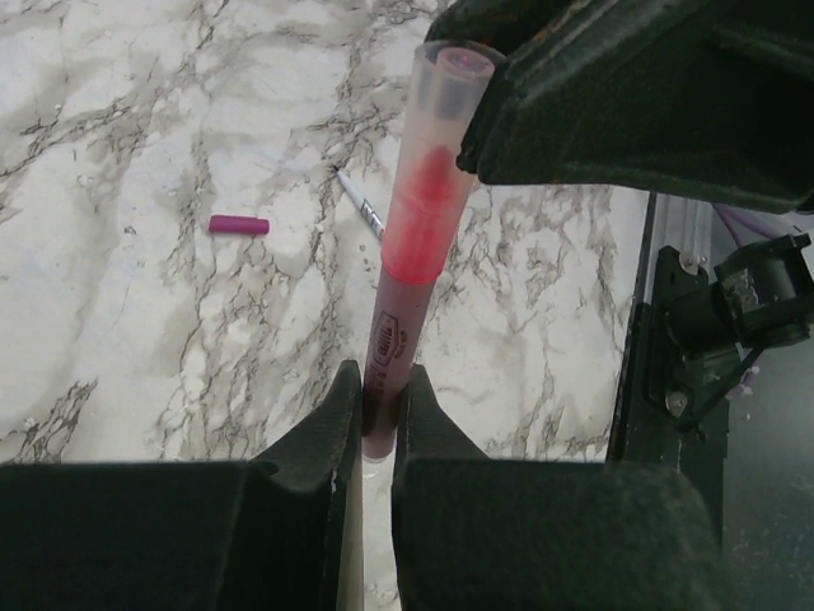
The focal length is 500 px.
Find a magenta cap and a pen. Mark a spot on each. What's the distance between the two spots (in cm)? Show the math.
Magenta cap: pixel (221, 223), depth: about 35.4 cm
Pen: pixel (374, 222), depth: about 41.4 cm
Difference in the image plane: about 10.5 cm
Depth difference = 41.4 - 35.4 = 6.0 cm
Straight-line distance = sqrt(difference in the image plane^2 + depth difference^2) = sqrt(10.5^2 + 6.0^2) = 12.1 cm
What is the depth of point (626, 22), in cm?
6.1
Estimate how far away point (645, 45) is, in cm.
6.4
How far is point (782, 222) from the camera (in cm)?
67.4
